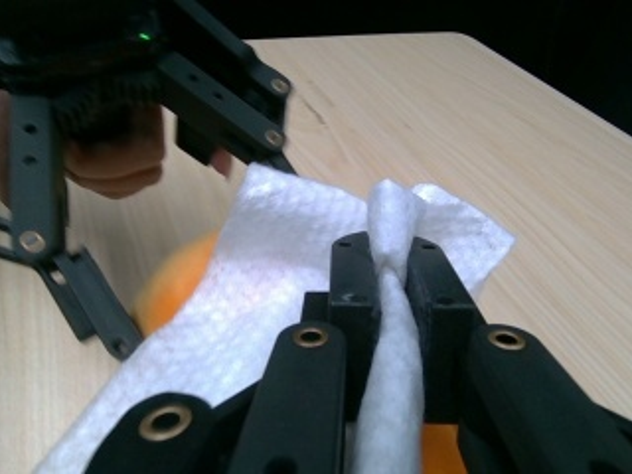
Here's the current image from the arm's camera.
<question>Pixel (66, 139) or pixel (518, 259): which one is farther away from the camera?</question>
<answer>pixel (518, 259)</answer>
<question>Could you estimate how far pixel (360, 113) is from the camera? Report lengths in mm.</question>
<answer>approx. 429 millimetres</answer>
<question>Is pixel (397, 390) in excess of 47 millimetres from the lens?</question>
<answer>yes</answer>
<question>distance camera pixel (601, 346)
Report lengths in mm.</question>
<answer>approx. 251 millimetres</answer>
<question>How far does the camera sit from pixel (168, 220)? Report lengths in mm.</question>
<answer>approx. 294 millimetres</answer>
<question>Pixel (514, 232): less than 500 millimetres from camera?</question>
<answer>yes</answer>
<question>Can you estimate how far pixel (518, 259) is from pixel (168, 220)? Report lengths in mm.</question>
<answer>approx. 245 millimetres</answer>
